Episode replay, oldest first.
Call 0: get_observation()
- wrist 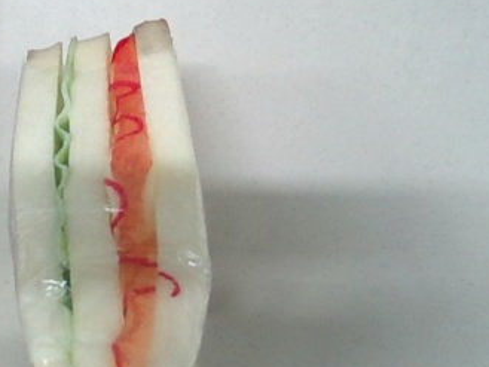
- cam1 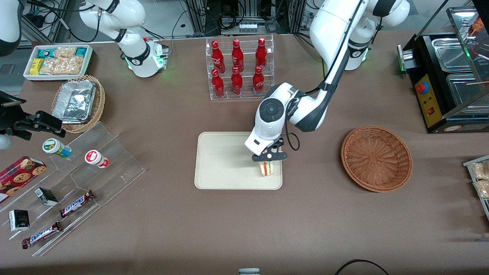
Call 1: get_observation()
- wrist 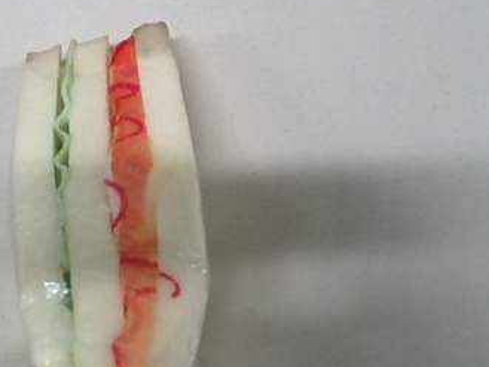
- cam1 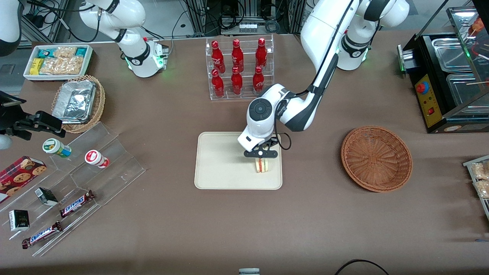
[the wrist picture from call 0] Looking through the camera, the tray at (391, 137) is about 25.4 cm away.
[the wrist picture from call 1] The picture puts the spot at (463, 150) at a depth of 21.8 cm.
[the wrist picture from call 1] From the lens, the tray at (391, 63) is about 21.0 cm away.
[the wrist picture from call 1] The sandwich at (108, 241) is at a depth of 12.4 cm.
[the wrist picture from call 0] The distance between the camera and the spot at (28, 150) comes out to 13.3 cm.
